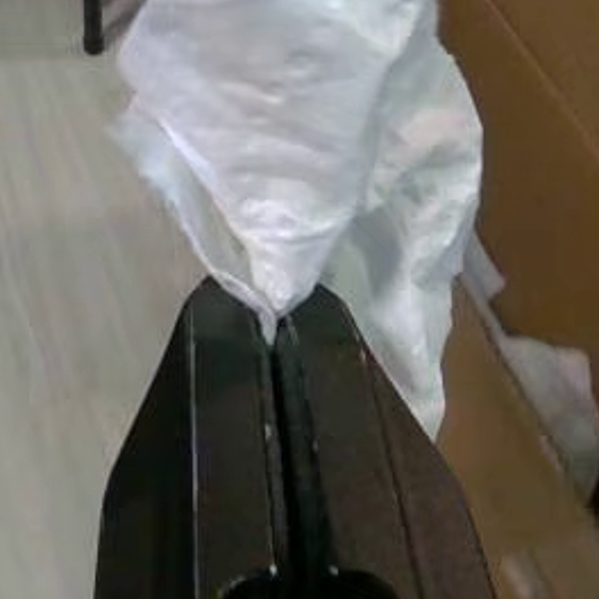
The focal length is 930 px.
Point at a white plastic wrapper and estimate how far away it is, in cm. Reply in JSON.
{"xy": [302, 125], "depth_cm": 10.0}
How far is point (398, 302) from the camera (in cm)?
11.6
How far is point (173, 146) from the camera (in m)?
0.104
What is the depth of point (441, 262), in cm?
11.9
